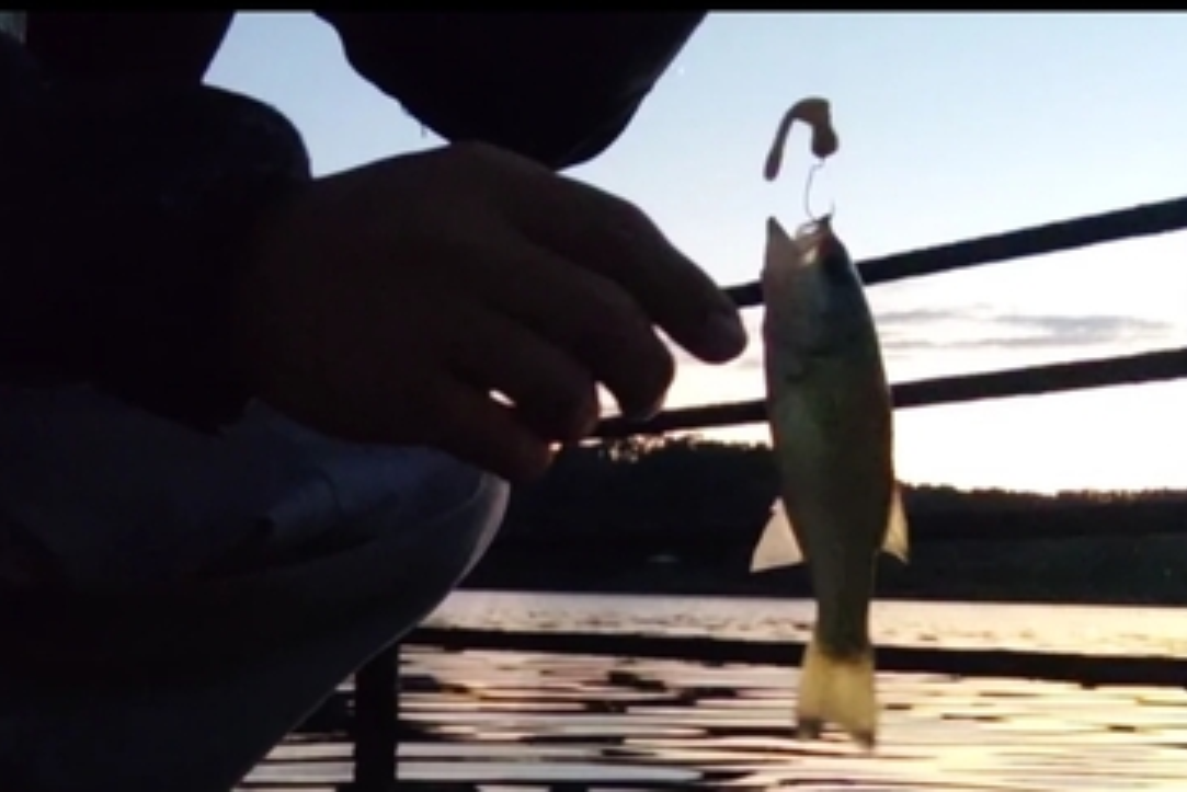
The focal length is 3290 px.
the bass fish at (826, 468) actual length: 17.5 cm
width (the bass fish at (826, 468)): 3.8 cm
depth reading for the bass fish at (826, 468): 110.1 cm
